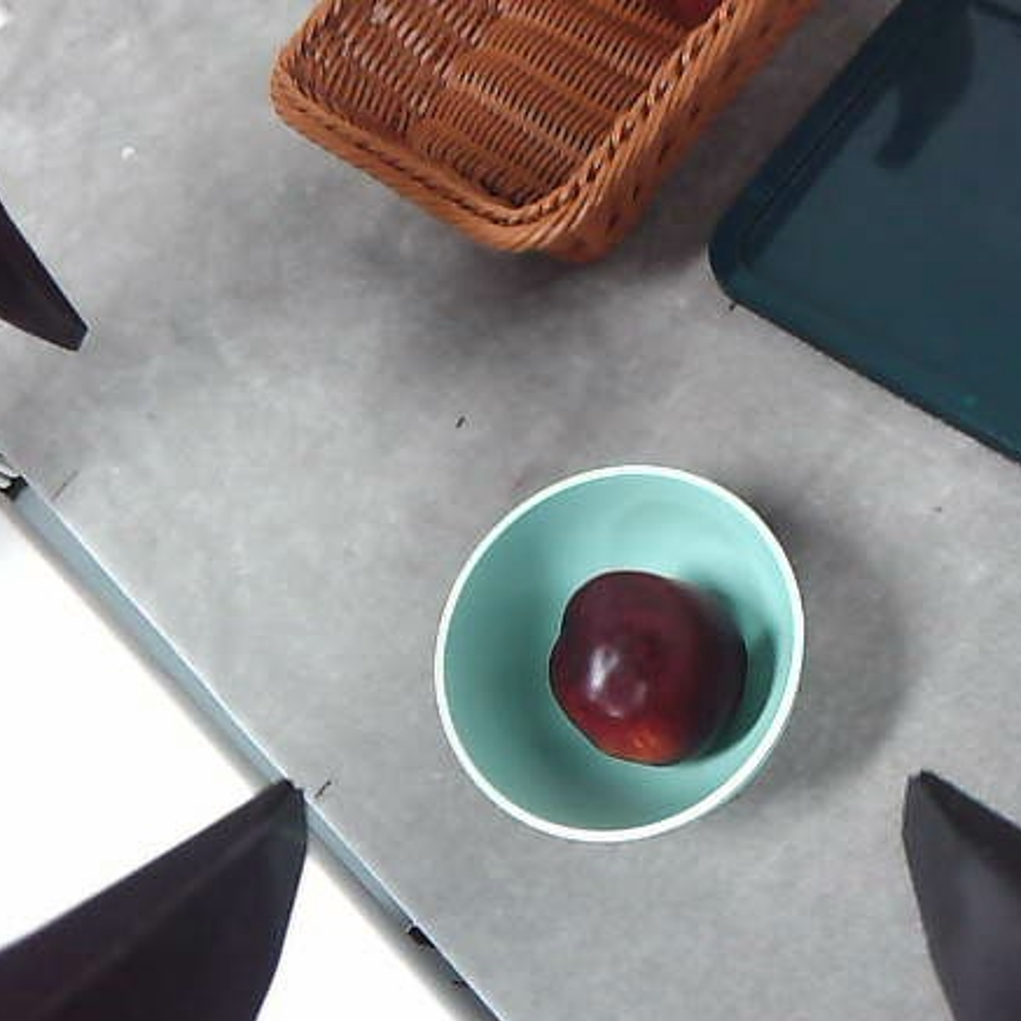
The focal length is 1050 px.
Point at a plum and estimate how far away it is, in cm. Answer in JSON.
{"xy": [646, 667], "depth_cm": 31.5}
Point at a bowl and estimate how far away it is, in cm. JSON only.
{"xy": [505, 608], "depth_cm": 35.8}
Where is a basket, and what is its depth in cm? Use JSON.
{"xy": [519, 106], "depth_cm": 47.8}
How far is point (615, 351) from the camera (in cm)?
42.7
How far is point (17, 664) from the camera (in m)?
0.48
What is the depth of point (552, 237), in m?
0.38
